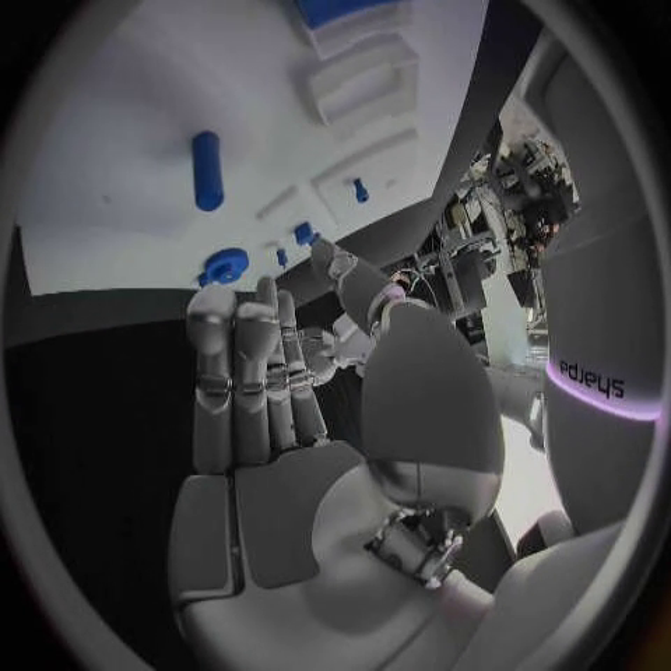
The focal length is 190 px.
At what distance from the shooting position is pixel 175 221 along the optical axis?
0.393 ft

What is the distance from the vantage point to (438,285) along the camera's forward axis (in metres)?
1.21

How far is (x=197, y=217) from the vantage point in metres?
0.13

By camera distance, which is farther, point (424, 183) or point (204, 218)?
point (424, 183)

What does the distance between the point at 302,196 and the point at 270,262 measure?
138 millimetres

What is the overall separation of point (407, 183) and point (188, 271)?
0.992 ft

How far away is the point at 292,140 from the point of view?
109 mm

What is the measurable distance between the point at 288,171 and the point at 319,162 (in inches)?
1.09

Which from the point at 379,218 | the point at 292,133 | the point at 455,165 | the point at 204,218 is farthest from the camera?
the point at 379,218

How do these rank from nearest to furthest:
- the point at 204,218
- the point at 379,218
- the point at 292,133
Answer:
the point at 292,133 < the point at 204,218 < the point at 379,218

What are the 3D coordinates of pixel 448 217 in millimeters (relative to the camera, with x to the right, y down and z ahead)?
(887, -704, 1147)

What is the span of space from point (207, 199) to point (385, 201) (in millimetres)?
236

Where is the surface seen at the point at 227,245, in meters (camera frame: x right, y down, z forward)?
(-0.124, -0.085, 0.196)

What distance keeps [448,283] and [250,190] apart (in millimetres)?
1362

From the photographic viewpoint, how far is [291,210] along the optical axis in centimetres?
19.0

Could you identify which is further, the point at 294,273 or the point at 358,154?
the point at 294,273

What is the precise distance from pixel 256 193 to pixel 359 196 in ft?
0.33

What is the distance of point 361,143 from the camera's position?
12.9 centimetres

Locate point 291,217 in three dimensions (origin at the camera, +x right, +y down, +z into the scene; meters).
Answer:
(-0.046, -0.110, 0.203)

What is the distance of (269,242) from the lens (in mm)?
235

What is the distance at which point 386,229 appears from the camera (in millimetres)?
351

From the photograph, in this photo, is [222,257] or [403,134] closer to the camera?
[403,134]

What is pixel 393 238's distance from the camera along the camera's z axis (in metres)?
0.41
